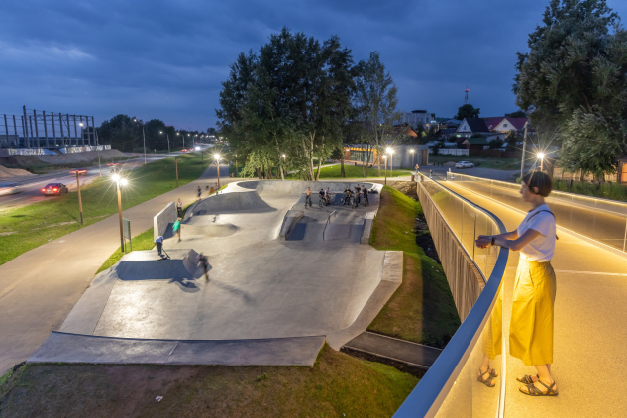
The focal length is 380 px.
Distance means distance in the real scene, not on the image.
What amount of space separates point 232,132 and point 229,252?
28167 mm

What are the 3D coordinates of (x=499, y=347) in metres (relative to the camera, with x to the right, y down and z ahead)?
(1.40, 1.04, 2.81)

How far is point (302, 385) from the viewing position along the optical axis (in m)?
6.73

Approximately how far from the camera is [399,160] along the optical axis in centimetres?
6007

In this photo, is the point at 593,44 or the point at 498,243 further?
the point at 593,44

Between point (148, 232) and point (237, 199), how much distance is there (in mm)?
8287

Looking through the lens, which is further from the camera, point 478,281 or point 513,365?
point 478,281

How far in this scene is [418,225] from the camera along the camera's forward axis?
26.7 metres

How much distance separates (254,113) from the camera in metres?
38.9

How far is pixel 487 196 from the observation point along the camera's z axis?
1848cm

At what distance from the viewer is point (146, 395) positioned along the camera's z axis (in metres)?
6.58

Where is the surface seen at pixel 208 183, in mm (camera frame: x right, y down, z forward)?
(-13744, -3315, 49289)

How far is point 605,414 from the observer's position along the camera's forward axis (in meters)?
3.25

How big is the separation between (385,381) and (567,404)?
4.42 m

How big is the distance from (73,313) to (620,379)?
14.7 meters

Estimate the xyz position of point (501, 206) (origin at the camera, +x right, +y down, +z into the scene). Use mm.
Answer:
(7808, -106, 15507)

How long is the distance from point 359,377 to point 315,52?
39610mm

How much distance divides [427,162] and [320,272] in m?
54.5

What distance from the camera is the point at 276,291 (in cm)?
1418

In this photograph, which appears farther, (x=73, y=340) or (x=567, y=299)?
(x=73, y=340)

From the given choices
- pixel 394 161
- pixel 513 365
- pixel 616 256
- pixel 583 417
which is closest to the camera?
pixel 583 417

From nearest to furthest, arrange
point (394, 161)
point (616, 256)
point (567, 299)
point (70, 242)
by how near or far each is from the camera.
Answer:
point (567, 299), point (616, 256), point (70, 242), point (394, 161)

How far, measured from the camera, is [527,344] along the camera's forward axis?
349 centimetres
